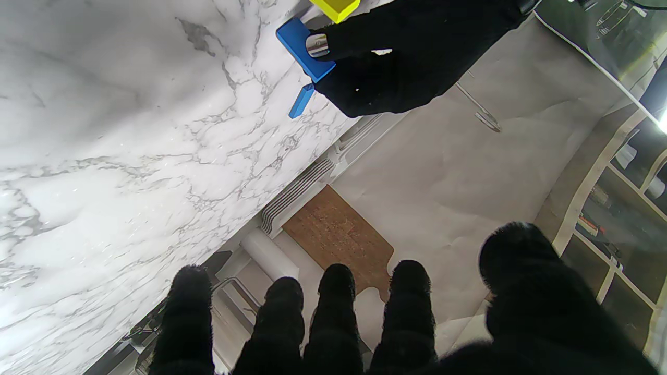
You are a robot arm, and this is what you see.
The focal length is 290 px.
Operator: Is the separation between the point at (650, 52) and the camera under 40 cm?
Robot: No
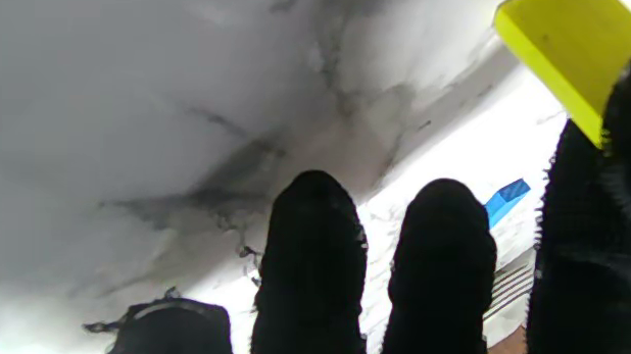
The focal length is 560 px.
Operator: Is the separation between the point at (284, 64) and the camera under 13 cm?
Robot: Yes
